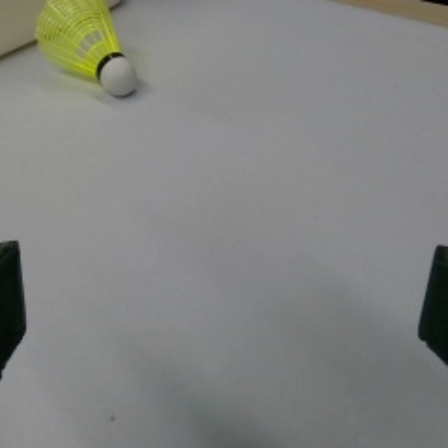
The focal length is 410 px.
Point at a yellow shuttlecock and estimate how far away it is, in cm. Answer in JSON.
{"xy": [75, 30], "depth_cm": 29.4}
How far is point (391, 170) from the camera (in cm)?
22.0
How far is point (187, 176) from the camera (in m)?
0.236
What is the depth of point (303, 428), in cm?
14.2
